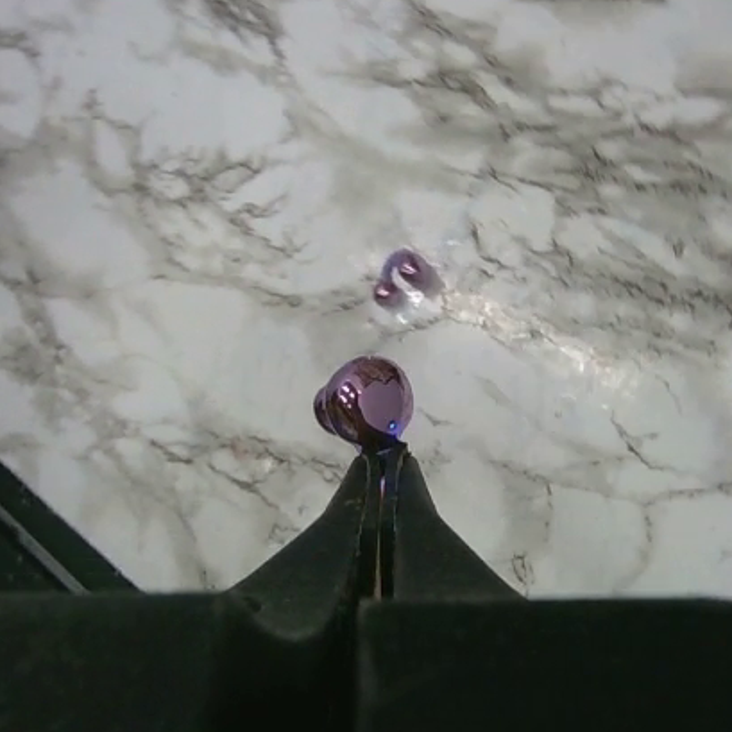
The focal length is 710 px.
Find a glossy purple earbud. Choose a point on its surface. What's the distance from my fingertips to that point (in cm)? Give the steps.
Where the fingertips would meet: pixel (387, 471), depth ≈ 14.9 cm
Glossy purple earbud: pixel (362, 405), depth ≈ 13.7 cm
Forward = object depth - fingertip depth = 13.7 - 14.9 = -1.2 cm
Right of the fingertips ≈ -0.4 cm
Down from the fingertips ≈ -1.4 cm
Total distance = √(forward² + right² + down²) = √((-1.2)² + (-0.4)² + (-1.4)²) = 1.9 cm
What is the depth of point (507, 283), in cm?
32.3
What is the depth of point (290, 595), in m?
0.077
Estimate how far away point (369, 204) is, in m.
0.355
